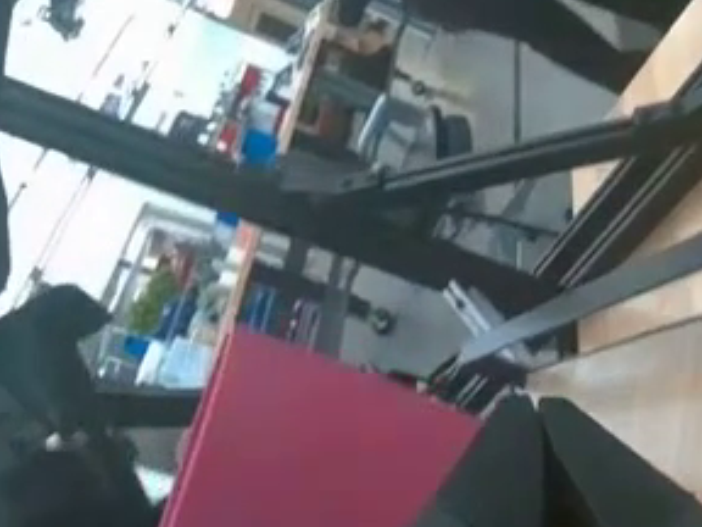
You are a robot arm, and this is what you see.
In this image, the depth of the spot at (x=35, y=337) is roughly 14.8 inches.
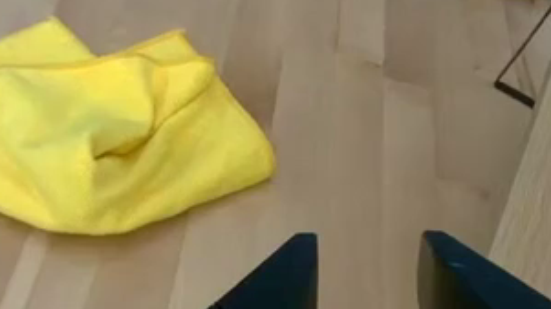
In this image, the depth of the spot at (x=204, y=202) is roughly 16.3 inches.
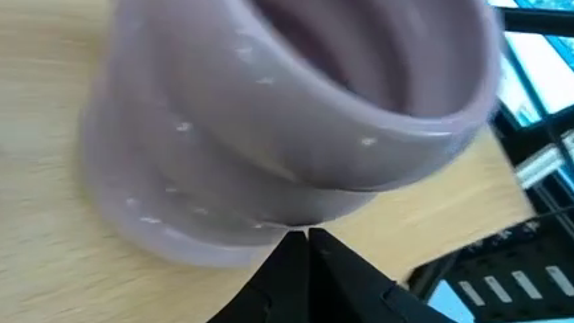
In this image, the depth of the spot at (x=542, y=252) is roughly 22.8 inches.
